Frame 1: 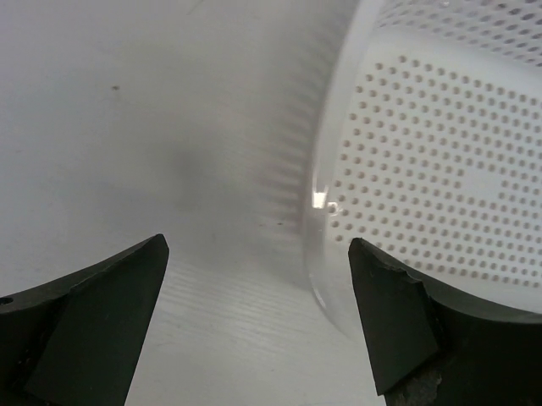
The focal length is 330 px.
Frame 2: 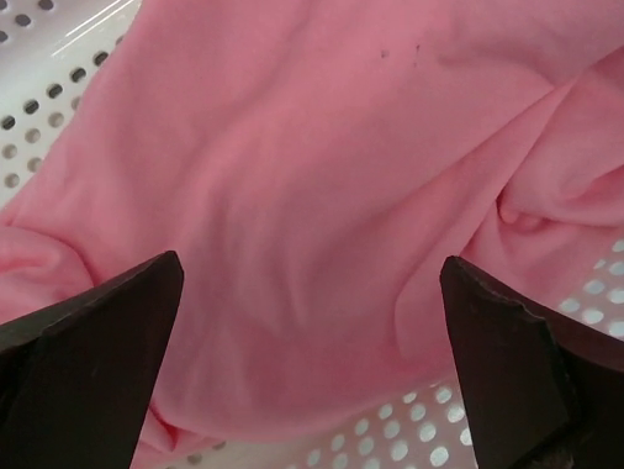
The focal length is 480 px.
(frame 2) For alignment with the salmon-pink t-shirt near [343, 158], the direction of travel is right.
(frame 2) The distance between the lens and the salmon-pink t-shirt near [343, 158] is 179 millimetres.
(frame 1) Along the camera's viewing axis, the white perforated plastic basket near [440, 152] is 282 millimetres out.
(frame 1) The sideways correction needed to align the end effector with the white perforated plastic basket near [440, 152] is 151 millimetres right.
